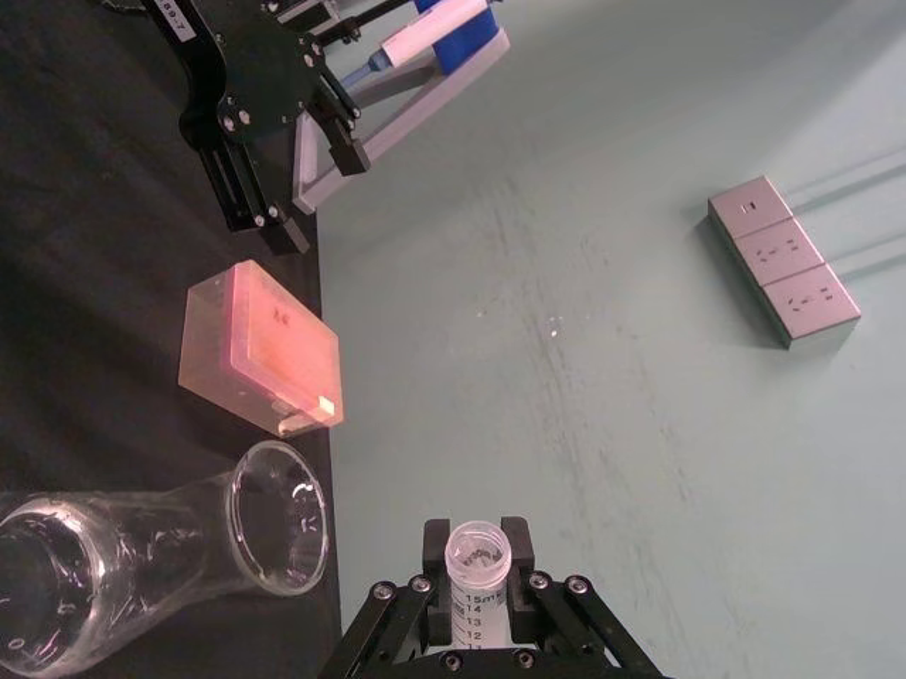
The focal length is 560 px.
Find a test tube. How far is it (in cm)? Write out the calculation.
Position in the image: (479, 552)
Edges: (452, 584), (504, 584)
Apparent size = 504 - 452 = 52 px
True size ≈ 1.3 cm
Distance from the camera = focal length × true size / apparent size = 560 × 1.3 / 52 = 14.0 cm
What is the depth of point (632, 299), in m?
0.855
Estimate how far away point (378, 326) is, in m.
1.005
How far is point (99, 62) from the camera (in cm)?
39.3
